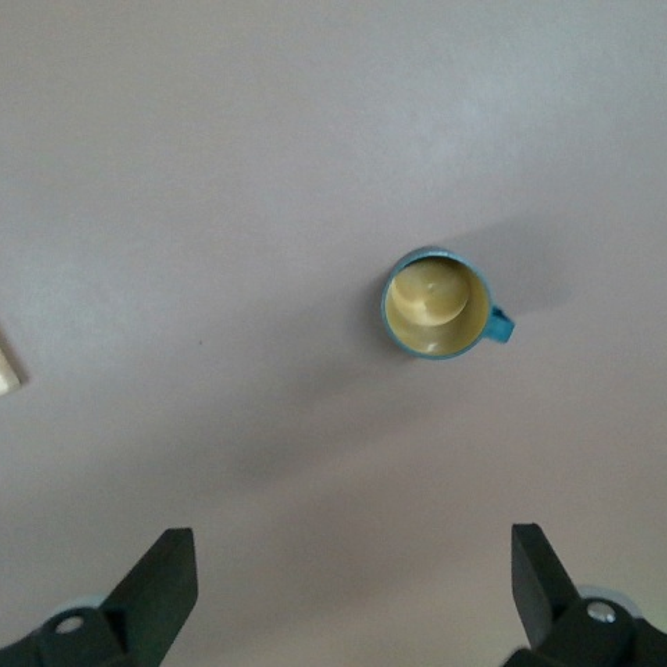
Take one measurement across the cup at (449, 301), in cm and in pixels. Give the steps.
Real size ~ 9.5 cm
Opposite edges: (393, 338), (484, 279)
Size in the image = sqrt((484 - 393)**2 + (338 - 279)**2) = 108 px
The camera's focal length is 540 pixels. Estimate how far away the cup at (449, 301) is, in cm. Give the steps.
Distance = focal length * real size / size in the image = 540 * 9.5 / 108 = 47.5 cm
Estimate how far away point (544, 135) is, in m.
0.466
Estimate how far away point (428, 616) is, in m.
0.592
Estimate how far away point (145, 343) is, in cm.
52.2
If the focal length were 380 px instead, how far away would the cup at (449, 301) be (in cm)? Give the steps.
Distance = focal length * real size / size in the image = 380 * 9.5 / 108 = 33.4 cm
